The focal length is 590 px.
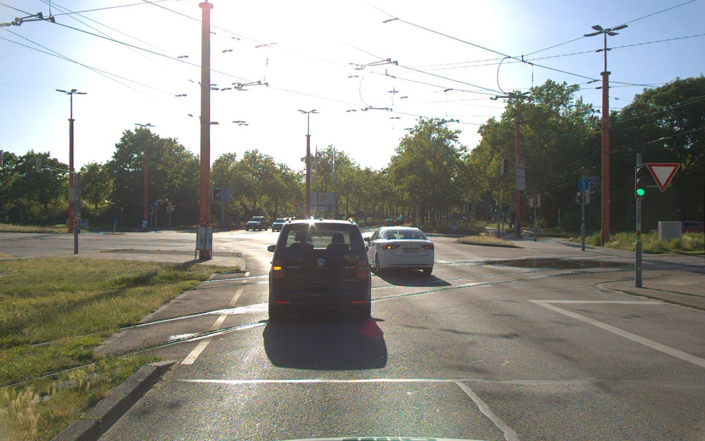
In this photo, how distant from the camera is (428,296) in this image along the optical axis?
13562mm

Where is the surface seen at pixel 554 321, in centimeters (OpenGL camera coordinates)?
(335, -170, -1015)

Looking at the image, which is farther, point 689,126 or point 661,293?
point 689,126

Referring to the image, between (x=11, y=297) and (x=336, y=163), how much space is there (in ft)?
207

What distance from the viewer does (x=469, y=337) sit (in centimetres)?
841

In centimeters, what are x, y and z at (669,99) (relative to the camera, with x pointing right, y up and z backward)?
(2847, 1022, -5415)

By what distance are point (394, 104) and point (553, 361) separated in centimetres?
1505

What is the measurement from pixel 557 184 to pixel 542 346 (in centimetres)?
7474

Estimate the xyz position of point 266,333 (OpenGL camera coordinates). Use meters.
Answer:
(-1.34, -1.62, -8.67)

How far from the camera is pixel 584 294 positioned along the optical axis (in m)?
14.5

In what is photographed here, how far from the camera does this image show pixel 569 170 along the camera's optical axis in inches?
2910

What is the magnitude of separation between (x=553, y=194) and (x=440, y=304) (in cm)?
6709

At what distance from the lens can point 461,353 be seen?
24.0 ft

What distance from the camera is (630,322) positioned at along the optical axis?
33.2 ft

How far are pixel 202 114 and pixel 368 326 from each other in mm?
17611

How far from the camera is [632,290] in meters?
14.9

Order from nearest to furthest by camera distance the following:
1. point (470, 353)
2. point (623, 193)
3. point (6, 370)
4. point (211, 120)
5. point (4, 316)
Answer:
point (6, 370)
point (470, 353)
point (4, 316)
point (211, 120)
point (623, 193)

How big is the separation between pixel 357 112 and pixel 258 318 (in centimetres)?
1305

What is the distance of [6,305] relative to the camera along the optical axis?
1088cm

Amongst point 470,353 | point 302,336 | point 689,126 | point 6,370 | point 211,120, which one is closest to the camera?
point 6,370

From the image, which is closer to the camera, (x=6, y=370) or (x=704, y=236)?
(x=6, y=370)

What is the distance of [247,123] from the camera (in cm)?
2441

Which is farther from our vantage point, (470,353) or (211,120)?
(211,120)
